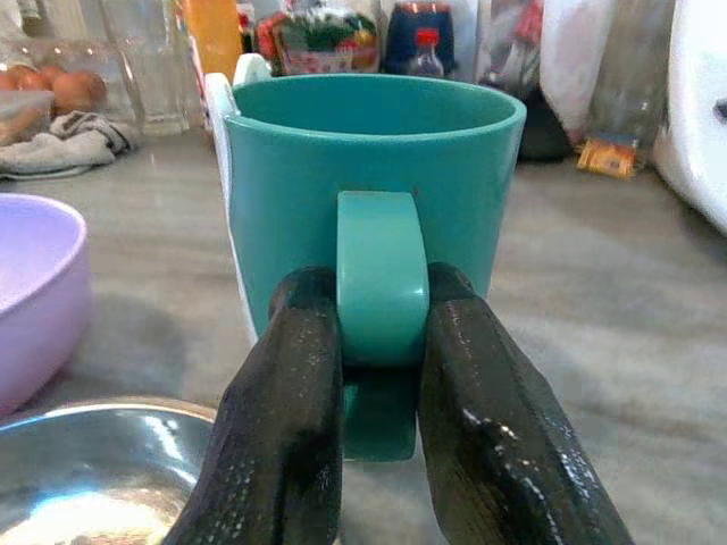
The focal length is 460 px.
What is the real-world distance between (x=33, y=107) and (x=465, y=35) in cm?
49.9

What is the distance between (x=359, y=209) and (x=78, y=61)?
0.727 meters

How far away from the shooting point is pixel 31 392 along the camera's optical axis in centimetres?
18.3

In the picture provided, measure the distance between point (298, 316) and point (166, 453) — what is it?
0.349ft

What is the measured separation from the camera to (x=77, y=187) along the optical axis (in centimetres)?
42.4

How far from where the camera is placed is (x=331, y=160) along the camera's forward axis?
0.094 metres

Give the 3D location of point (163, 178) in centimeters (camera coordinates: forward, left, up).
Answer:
(44.2, 19.0, 8.3)

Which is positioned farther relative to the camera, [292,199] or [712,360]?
[712,360]

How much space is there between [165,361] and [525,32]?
1.509 feet

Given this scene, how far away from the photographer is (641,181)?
400mm

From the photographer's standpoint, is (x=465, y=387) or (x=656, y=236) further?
(x=656, y=236)

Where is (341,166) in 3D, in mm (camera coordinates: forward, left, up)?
(94, 4, 20)

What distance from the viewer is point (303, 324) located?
0.233 ft

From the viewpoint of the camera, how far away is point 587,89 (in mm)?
453

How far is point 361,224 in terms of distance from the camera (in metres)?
0.086

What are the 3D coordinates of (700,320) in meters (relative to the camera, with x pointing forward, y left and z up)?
(0.232, -0.172, -0.028)

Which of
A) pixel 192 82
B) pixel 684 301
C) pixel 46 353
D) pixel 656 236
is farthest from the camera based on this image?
pixel 192 82

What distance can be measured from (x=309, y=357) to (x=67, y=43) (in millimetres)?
776

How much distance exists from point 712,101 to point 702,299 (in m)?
0.113

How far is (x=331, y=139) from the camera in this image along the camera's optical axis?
3.61 inches

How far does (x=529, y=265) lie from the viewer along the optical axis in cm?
28.4

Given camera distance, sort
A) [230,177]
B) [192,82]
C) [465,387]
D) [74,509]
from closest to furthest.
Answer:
[465,387] → [230,177] → [74,509] → [192,82]

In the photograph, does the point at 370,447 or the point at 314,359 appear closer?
the point at 314,359
